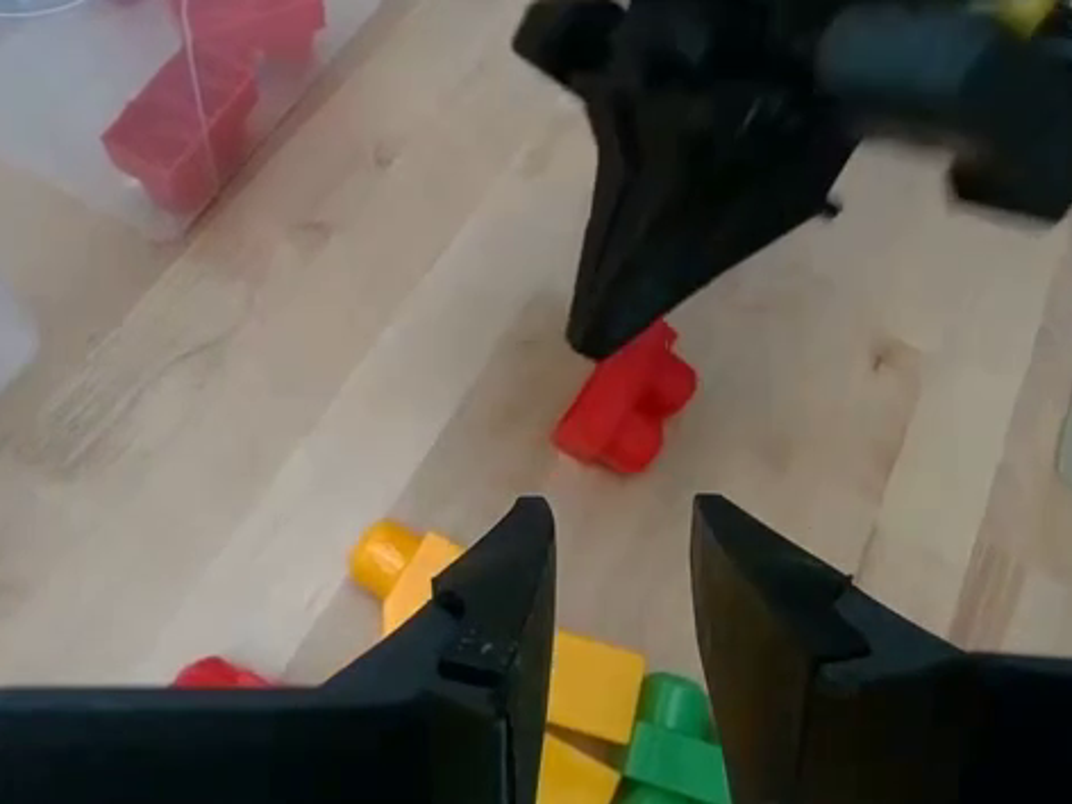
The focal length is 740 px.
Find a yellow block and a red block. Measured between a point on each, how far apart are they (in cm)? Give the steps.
Yellow block: at (596, 682), depth: about 26.2 cm
Red block: at (641, 384), depth: about 31.3 cm
Gap in the image plane: about 11.1 cm
Depth gap = 31.3 - 26.2 = 5.1 cm
Straight-line distance = sqrt(gap in the image plane^2 + depth gap^2) = sqrt(11.1^2 + 5.1^2) = 12.2 cm
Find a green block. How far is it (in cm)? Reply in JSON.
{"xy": [671, 761], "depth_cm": 25.7}
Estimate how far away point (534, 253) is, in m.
0.357
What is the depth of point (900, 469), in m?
0.349
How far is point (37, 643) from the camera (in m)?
0.263
